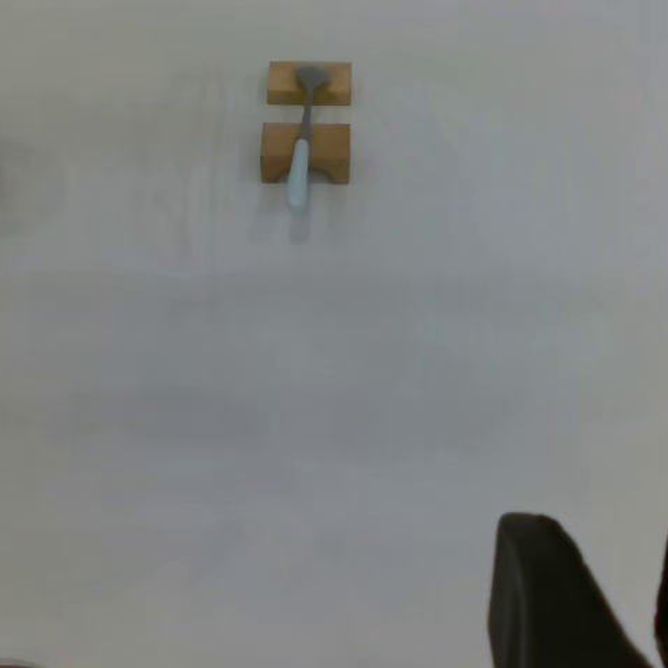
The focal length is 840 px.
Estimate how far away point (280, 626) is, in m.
0.444
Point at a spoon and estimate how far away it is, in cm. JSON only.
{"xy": [312, 77], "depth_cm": 62.7}
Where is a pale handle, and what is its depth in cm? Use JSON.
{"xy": [297, 195], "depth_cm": 55.3}
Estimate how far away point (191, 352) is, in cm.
52.7
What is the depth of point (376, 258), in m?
0.560
